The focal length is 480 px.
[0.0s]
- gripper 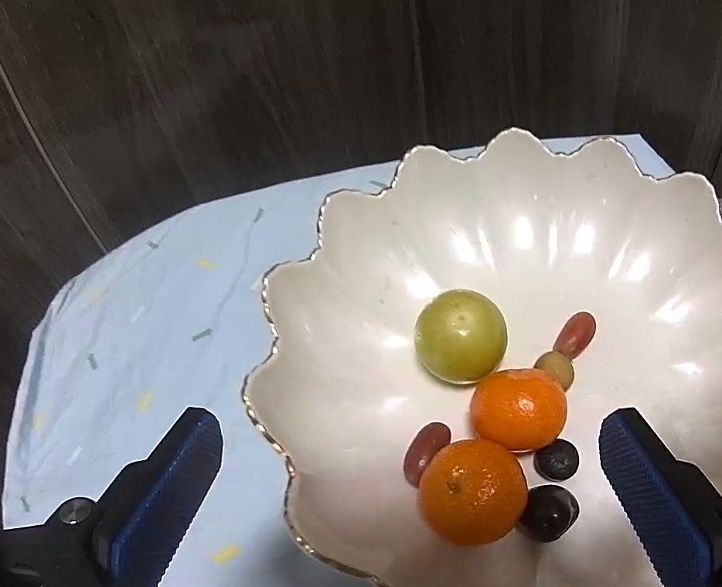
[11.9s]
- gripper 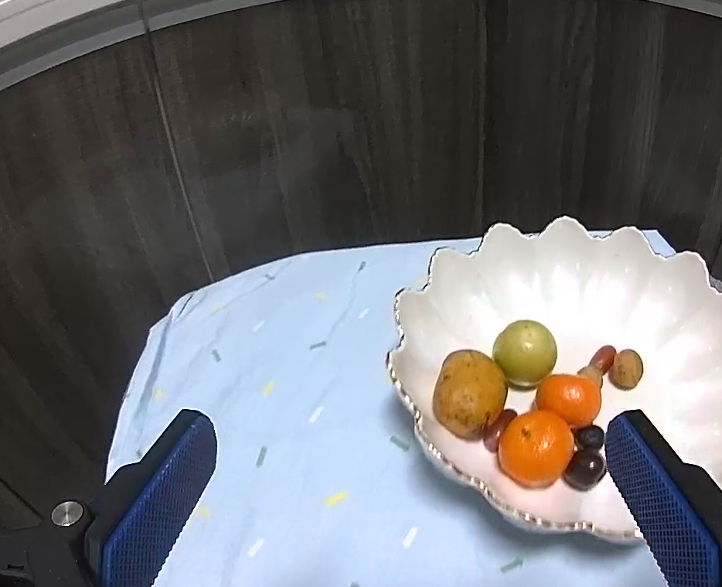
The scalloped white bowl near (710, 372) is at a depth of 29.0 centimetres.
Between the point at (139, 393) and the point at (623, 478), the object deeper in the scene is the point at (139, 393).
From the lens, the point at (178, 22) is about 37.2 centimetres away.
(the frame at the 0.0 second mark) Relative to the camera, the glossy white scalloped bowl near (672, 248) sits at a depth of 24.2 centimetres.
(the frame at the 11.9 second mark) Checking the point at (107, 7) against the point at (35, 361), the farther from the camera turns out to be the point at (35, 361).
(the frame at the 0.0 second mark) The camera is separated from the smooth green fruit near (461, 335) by 22.1 centimetres.
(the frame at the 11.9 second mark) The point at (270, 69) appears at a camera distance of 45.0 centimetres.
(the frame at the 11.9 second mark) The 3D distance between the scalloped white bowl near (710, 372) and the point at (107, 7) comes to 58.3 centimetres.
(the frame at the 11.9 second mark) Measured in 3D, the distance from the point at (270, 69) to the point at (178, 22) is 11.4 centimetres.
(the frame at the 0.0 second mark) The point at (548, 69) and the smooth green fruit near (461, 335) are 35.1 centimetres apart.
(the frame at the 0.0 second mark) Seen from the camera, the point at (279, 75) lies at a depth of 44.9 centimetres.
